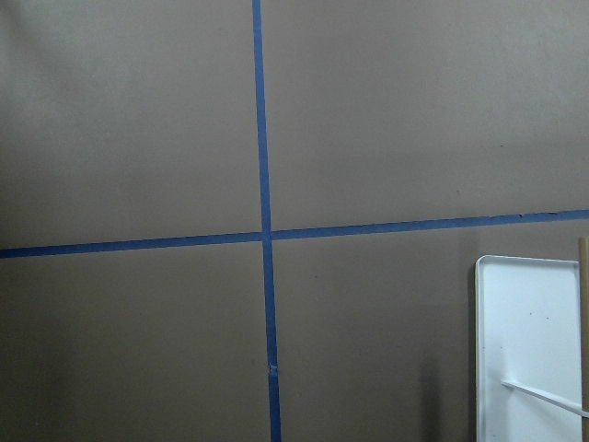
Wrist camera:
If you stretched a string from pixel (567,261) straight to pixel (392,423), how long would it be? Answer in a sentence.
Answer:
The real-world distance between pixel (567,261) and pixel (392,423) is approximately 238 millimeters.
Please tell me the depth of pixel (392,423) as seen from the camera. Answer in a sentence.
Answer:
The camera is separated from pixel (392,423) by 406 millimeters.
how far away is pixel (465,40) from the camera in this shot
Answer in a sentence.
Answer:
Relative to the camera, pixel (465,40) sits at a depth of 489 millimeters.
